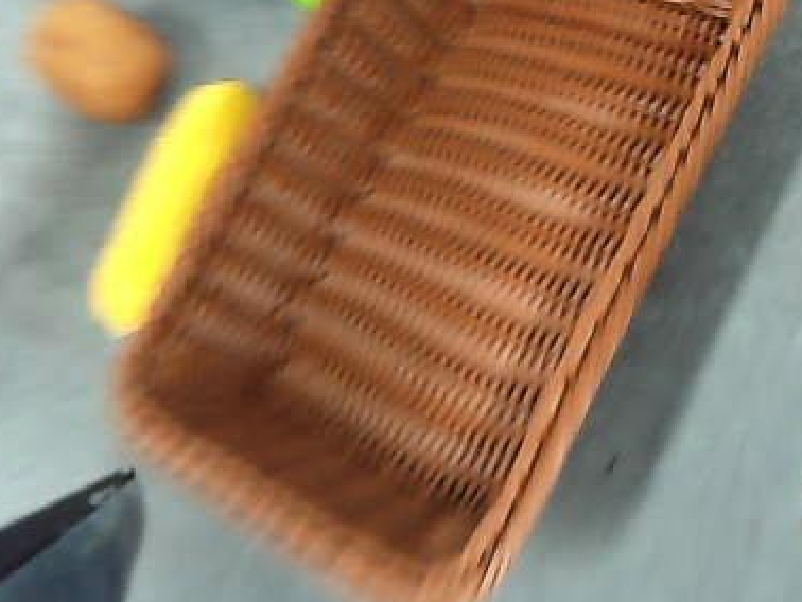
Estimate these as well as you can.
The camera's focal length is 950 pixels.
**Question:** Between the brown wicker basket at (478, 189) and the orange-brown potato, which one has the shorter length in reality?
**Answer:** the orange-brown potato

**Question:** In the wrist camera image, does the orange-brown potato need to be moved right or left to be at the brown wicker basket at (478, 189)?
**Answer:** right

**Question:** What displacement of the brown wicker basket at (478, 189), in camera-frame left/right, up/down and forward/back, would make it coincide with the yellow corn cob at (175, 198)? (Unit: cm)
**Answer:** left: 13.9 cm, down: 0.1 cm, forward: 2.3 cm

